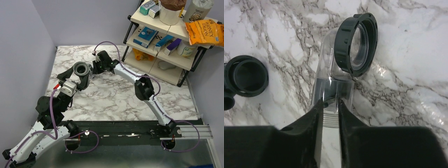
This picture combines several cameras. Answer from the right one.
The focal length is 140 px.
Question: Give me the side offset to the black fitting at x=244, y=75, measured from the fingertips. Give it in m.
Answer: left: 0.156

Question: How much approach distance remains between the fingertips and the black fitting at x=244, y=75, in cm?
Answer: 8.8

